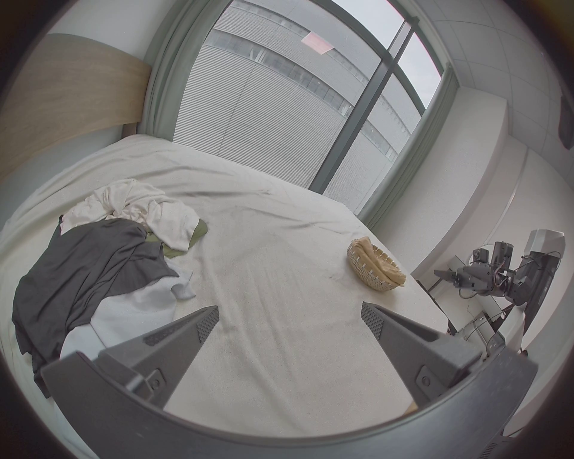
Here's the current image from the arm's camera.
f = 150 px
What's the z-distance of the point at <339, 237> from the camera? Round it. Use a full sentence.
The z-distance from the camera to the point at <339, 237> is 78 cm.

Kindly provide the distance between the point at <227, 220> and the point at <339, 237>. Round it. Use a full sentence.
The distance of the point at <227, 220> from the point at <339, 237> is about 56 cm.

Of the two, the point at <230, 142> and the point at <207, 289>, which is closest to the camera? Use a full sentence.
Between the point at <207, 289> and the point at <230, 142>, the nearer to the camera turns out to be the point at <207, 289>.

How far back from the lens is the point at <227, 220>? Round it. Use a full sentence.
The photo places the point at <227, 220> at a depth of 47 cm.

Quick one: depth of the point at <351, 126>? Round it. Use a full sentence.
The z-distance from the camera to the point at <351, 126> is 120 cm.

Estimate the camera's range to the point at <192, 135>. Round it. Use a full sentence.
From the viewpoint of this photo, the point at <192, 135> is 93 cm away.

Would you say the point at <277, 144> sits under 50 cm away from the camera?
no

